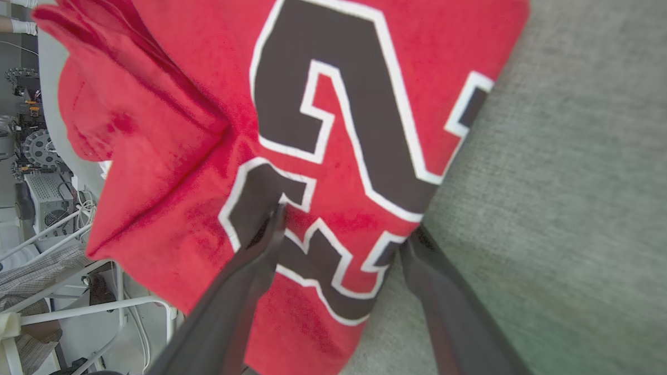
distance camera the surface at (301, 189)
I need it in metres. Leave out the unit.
0.090
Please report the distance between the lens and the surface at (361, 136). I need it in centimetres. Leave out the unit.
7.6
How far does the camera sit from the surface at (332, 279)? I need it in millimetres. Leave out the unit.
94
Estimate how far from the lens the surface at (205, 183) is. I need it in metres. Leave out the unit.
0.109
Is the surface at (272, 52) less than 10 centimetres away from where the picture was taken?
yep
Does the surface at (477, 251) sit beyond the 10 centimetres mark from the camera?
nope
